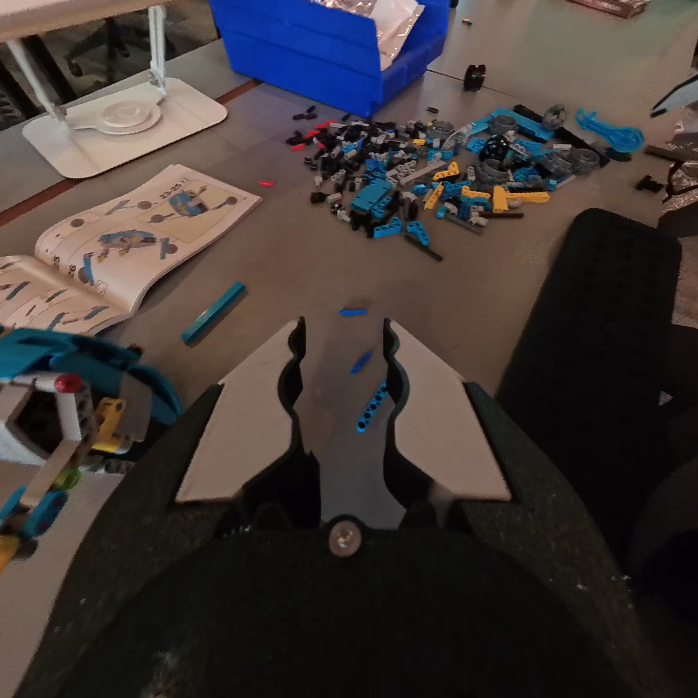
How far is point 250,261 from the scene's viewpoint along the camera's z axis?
292 millimetres

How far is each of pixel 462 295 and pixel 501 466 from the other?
9.25 inches

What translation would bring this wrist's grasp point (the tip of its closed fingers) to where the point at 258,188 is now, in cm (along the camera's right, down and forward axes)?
(-10.7, -17.4, 19.2)

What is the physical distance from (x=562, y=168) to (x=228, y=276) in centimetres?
40.7

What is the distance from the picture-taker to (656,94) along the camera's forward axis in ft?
1.60

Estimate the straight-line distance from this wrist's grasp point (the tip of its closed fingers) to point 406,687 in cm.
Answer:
12.9

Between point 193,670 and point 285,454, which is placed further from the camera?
point 285,454

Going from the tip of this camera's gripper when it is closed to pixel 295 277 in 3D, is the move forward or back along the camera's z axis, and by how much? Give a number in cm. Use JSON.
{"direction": "forward", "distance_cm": 13.1}

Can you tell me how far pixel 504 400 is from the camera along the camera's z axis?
0.22 metres

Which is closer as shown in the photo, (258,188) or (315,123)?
(258,188)

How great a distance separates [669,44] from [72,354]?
1092mm

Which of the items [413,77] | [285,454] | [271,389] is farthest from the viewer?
[413,77]

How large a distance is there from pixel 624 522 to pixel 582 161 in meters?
0.40

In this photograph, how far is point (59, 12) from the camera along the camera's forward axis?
0.815 feet

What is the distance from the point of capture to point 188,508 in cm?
6.0

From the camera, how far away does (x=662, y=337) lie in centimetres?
23.9

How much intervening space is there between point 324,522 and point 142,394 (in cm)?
13.5

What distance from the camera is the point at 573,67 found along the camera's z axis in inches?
20.90

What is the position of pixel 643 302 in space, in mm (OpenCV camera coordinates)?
(257, -40, 255)

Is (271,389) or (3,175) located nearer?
(271,389)

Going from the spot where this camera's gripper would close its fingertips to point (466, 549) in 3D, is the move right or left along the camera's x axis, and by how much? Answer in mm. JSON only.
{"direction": "right", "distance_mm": 20}

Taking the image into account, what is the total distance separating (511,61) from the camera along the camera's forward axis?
1.747 ft

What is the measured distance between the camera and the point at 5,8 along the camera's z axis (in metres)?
0.23

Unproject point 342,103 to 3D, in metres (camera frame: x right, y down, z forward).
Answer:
(-0.010, -0.356, 0.425)

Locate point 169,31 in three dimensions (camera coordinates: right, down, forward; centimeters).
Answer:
(-130.7, -232.1, 213.8)

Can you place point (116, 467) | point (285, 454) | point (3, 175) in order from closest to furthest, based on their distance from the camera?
point (285, 454)
point (116, 467)
point (3, 175)

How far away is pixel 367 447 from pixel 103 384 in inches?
6.26
